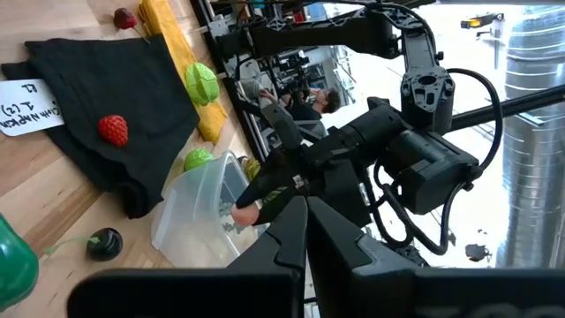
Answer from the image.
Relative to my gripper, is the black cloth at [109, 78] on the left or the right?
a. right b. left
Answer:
b.
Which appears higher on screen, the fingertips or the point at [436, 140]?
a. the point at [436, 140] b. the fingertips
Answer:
a.
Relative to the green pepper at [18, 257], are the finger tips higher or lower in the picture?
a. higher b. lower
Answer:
a.
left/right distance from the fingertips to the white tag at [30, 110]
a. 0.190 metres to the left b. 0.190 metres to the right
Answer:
a.
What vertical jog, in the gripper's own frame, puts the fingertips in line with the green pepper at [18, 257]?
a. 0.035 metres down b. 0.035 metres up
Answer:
a.
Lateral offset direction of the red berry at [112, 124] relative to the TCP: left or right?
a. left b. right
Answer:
a.
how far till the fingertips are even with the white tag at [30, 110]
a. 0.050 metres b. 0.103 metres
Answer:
b.
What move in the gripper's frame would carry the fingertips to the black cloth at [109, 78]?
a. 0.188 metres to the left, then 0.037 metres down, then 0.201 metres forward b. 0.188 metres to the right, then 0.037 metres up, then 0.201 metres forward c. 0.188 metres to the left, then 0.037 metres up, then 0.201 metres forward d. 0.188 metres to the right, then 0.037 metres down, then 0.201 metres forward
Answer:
c.
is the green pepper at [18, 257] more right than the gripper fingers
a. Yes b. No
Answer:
b.
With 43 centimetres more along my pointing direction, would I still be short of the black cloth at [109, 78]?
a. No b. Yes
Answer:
a.
